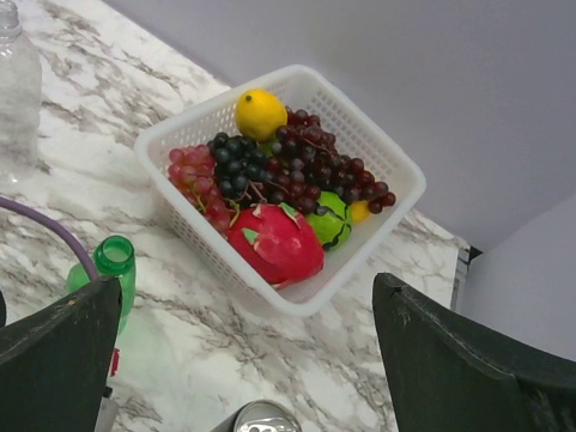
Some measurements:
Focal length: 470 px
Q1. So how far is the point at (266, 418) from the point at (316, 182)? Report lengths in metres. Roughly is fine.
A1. Estimated: 0.33 metres.

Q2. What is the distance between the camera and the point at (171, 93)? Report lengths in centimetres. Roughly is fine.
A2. That's 70 centimetres.

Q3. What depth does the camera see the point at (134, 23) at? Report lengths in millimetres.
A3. Maybe 752 millimetres.

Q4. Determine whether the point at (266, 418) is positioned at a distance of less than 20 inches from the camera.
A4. yes

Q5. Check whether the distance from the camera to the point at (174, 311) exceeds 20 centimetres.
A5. yes

